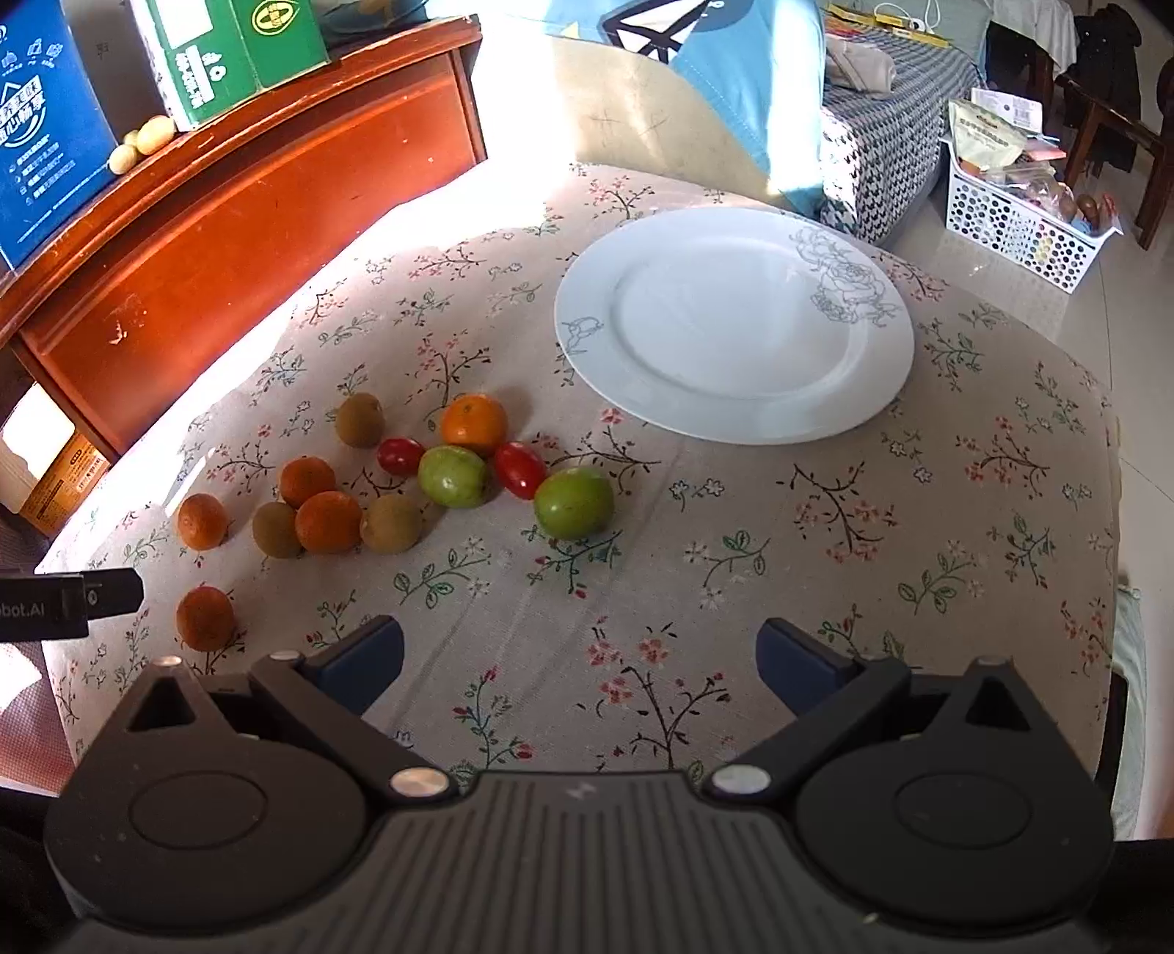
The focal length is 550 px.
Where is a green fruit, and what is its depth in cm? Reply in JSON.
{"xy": [573, 503], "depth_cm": 21.5}
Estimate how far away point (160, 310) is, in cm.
30.5
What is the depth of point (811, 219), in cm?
37.2
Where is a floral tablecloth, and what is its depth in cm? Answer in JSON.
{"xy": [807, 557], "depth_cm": 21.3}
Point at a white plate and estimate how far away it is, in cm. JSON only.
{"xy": [734, 330], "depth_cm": 28.5}
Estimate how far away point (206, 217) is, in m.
0.30
